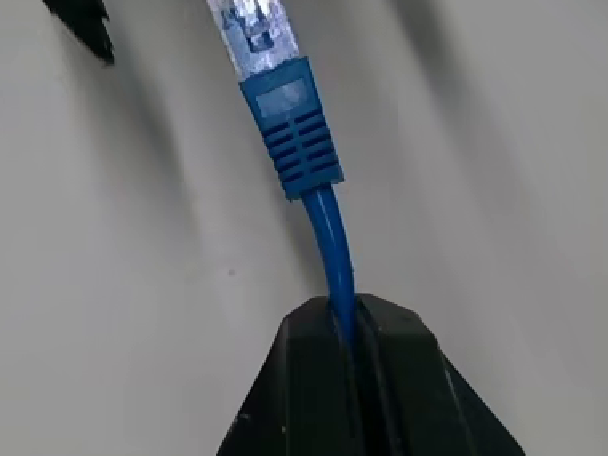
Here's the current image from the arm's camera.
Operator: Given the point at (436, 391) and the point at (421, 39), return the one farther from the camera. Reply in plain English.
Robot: The point at (421, 39) is deeper.
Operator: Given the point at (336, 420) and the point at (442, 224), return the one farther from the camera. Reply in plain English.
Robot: The point at (442, 224) is deeper.
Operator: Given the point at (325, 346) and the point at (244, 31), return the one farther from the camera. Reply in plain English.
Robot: The point at (244, 31) is deeper.
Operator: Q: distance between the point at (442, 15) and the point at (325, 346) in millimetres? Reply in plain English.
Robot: Best guess: 136 millimetres.
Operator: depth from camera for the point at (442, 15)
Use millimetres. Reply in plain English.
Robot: Roughly 185 millimetres.
